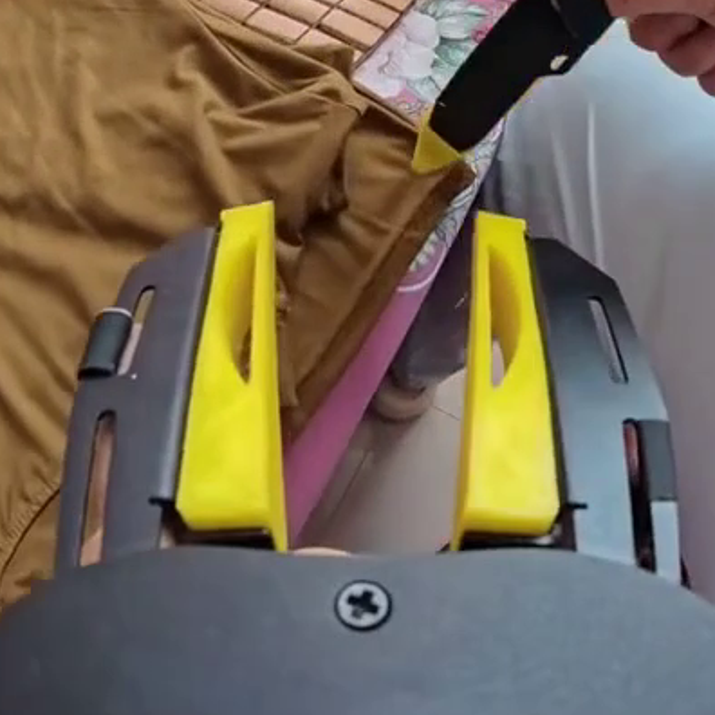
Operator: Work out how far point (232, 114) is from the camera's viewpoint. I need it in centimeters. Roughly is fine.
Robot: 25 cm
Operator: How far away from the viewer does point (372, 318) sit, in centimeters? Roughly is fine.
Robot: 26 cm
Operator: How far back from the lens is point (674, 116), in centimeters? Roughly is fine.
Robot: 23 cm
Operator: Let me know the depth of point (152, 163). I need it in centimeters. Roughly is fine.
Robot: 24 cm
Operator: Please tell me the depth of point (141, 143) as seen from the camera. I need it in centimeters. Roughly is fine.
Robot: 24 cm
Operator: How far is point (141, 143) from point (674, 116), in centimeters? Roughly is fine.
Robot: 30 cm
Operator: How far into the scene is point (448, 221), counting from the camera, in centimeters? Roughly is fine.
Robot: 30 cm
